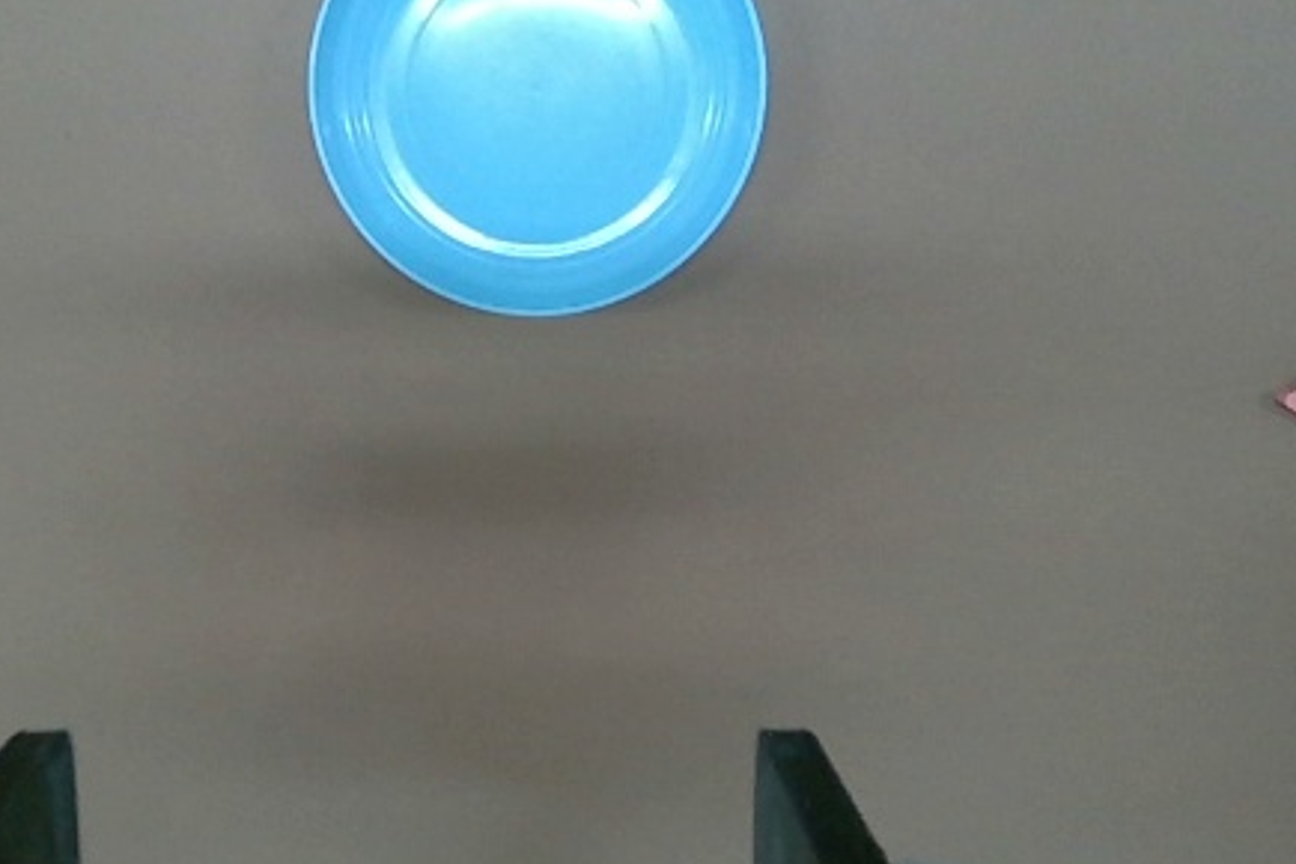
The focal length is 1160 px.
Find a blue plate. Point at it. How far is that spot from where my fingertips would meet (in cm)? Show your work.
Where the fingertips would meet: at (419, 756), depth ≈ 16.4 cm
Blue plate: at (537, 55), depth ≈ 51.3 cm
Forward = object depth - fingertip depth = 51.3 - 16.4 = 34.9 cm
Right of the fingertips ≈ 3.1 cm
Down from the fingertips ≈ -18.0 cm
Distance = √(forward² + right² + down²) = √(34.9² + 3.1² + (-18.0)²) = 39.4 cm
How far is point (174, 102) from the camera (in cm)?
52.8
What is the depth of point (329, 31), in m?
0.500
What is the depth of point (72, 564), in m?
0.578
